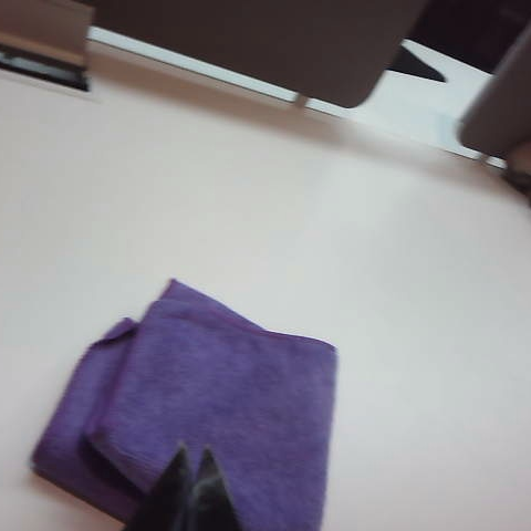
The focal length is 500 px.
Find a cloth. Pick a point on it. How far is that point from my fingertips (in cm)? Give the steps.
Where the fingertips would meet: pixel (193, 468), depth ≈ 9.5 cm
Cloth: pixel (211, 403), depth ≈ 30.8 cm
Ahead = object depth - fingertip depth = 30.8 - 9.5 = 21.3 cm
Right of the fingertips ≈ -1.0 cm
Down from the fingertips ≈ 4.6 cm
Total distance = √(ahead² + right² + down²) = √(21.3² + (-1.0)² + 4.6²) = 21.8 cm
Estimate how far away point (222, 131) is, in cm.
60.2
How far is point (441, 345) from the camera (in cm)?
47.5
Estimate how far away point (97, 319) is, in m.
0.333
